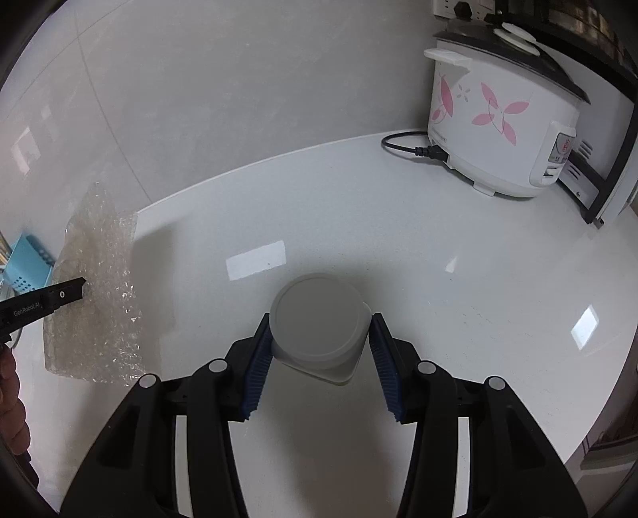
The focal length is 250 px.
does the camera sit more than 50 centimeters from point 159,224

No

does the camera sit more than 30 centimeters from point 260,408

No

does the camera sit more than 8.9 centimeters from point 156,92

Yes

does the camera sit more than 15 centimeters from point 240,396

No

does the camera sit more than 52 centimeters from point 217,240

No

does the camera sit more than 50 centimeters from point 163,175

No

